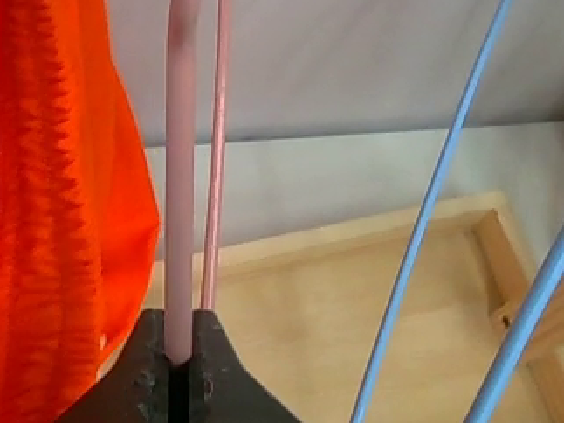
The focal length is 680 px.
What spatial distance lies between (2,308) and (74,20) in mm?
106

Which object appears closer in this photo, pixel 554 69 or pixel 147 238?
pixel 147 238

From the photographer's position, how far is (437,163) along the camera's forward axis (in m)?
0.659

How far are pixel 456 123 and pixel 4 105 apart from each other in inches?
19.57

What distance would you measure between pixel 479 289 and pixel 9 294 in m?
0.463

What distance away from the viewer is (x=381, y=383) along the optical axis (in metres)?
0.563

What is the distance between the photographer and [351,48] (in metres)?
0.564

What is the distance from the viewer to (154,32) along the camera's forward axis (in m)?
0.505

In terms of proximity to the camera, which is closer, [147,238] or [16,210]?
[16,210]

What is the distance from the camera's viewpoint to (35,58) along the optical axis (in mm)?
220

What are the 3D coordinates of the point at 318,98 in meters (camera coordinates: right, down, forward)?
(0.031, -0.100, 0.622)

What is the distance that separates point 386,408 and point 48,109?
16.37 inches

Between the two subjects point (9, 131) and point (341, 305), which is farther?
point (341, 305)

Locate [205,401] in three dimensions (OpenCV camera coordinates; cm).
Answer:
(-1.0, 2.5, 9.0)

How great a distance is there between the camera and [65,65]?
0.216 metres

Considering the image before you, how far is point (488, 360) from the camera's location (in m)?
0.585

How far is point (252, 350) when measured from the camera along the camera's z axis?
55.8cm

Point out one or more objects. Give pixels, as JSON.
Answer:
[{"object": "pink hanger", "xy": [180, 168]}]
